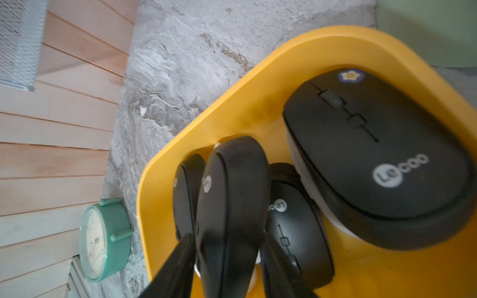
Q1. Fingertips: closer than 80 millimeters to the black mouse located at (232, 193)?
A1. yep

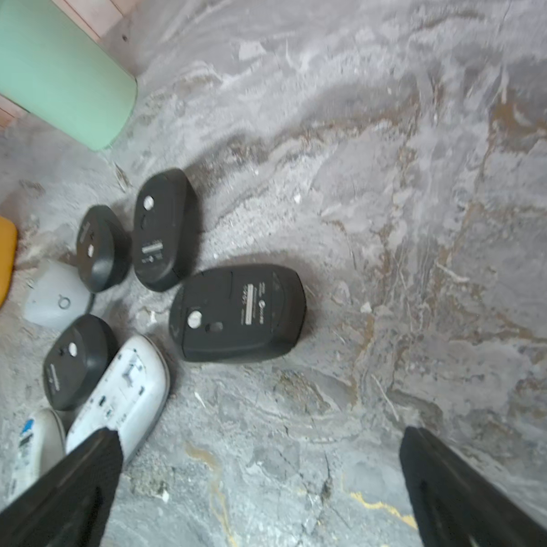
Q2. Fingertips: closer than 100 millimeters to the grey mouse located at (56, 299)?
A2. nope

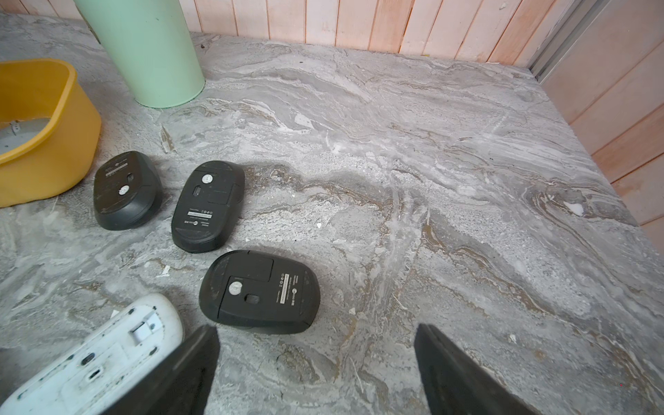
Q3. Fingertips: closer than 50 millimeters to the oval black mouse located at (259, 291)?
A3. nope

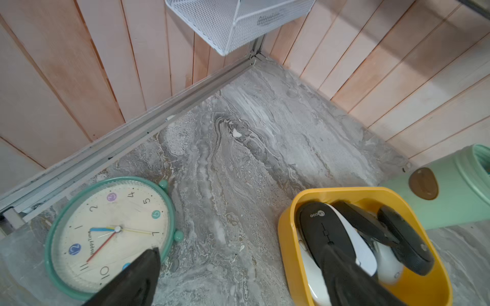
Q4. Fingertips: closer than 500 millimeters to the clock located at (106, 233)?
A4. yep

